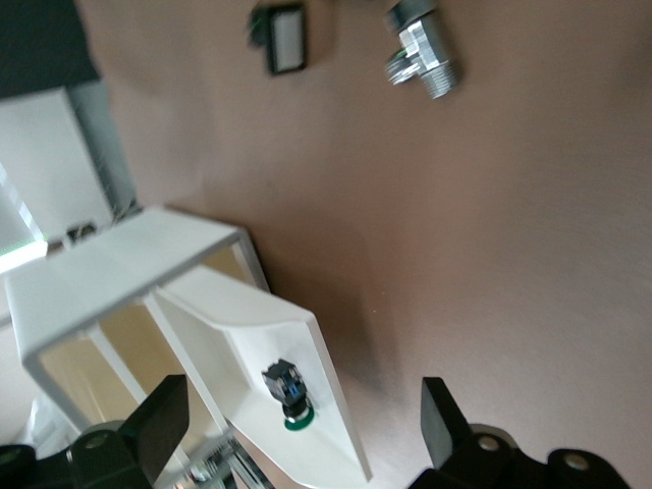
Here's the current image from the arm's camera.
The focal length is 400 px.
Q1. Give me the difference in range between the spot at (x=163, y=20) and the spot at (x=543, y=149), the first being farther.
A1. approximately 23.9 cm

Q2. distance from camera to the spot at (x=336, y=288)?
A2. approximately 46.6 cm

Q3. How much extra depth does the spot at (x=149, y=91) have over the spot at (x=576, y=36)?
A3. approximately 39.8 cm

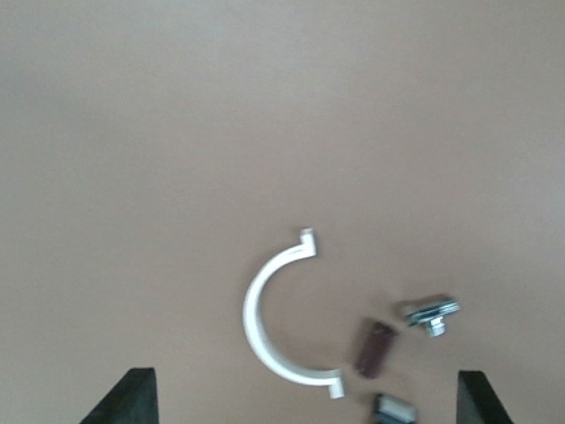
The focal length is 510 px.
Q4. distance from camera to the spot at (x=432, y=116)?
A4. approximately 54.6 cm

